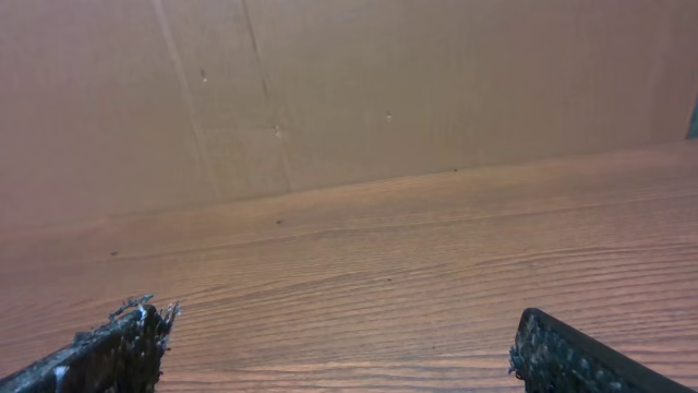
3D distance between the brown cardboard wall at (349, 87) and the spot at (397, 138)	4.5 in
3D distance between the spot at (115, 60) and the spot at (185, 356)	19.8 in
3D distance between the spot at (250, 368) and the spot at (259, 47)	18.0 in
3D distance between the spot at (328, 119) and the spot at (447, 331)	15.4 in
range to the brown cardboard wall at (349, 87)	22.3 in
camera range to the spot at (115, 60)	22.8 in
the spot at (447, 331) depth estimate	12.2 in
the spot at (397, 138) camera distance	23.4 in
